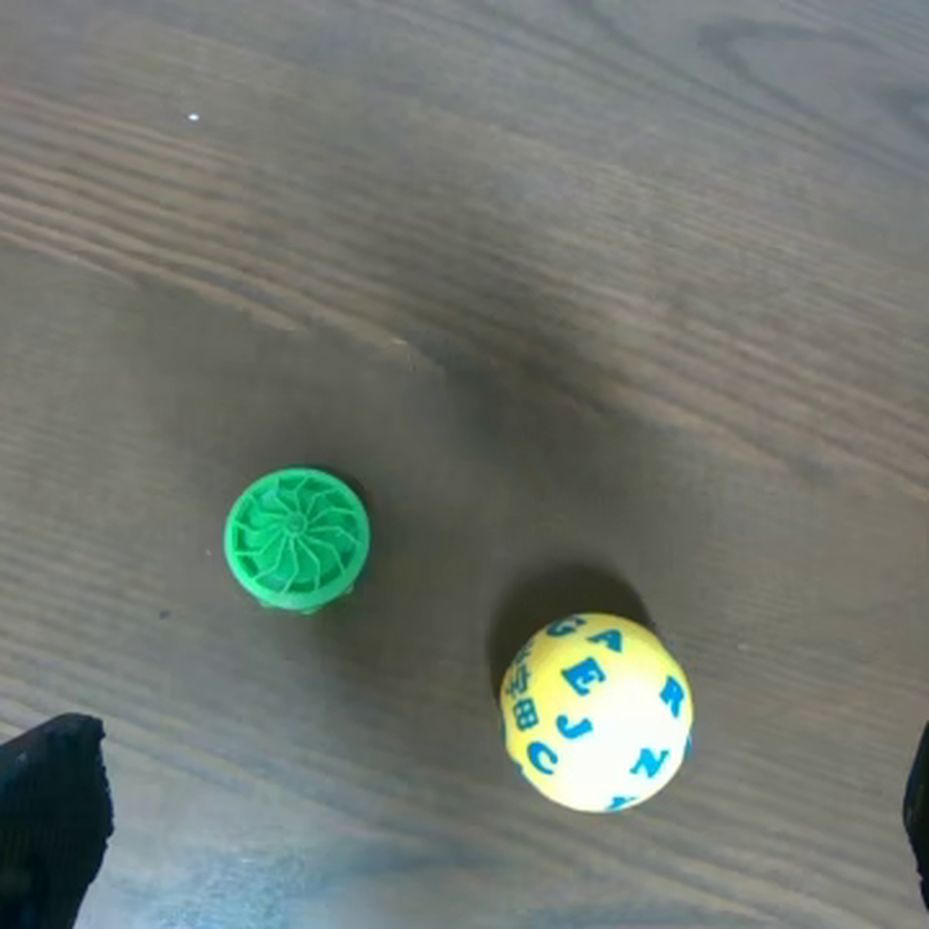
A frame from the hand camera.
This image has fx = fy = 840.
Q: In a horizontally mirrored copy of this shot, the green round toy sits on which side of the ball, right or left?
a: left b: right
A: b
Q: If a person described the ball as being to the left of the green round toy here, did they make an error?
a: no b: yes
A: b
